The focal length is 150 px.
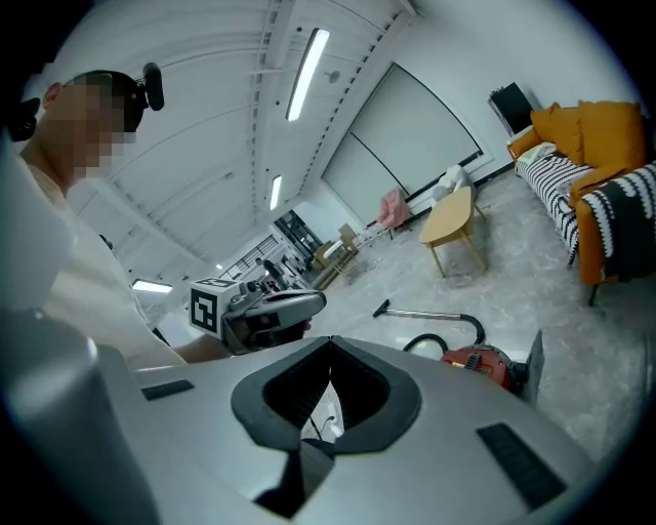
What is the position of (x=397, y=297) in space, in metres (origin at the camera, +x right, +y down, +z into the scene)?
(0.780, 0.387, 1.666)

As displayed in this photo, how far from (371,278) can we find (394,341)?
1514 millimetres

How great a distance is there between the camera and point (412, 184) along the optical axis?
9.609 ft

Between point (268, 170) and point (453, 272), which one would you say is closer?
point (453, 272)

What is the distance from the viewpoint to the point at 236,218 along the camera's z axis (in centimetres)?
330.7

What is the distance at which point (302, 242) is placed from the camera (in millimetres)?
5984

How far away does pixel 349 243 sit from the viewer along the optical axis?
4995mm

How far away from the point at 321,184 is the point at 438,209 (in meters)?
3.792

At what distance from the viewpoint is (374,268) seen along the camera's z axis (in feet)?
9.519

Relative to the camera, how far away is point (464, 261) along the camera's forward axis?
120.2 centimetres

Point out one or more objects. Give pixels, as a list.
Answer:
- vacuum (483, 361)

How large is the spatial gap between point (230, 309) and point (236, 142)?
256.7 centimetres

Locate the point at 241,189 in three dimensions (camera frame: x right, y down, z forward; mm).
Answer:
(-1696, -1455, 2628)

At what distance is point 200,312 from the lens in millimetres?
179

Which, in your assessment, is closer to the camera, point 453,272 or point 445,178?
point 453,272

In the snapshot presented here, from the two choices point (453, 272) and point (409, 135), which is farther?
point (409, 135)

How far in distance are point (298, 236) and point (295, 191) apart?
5.898 ft

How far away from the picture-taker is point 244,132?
5.318 feet
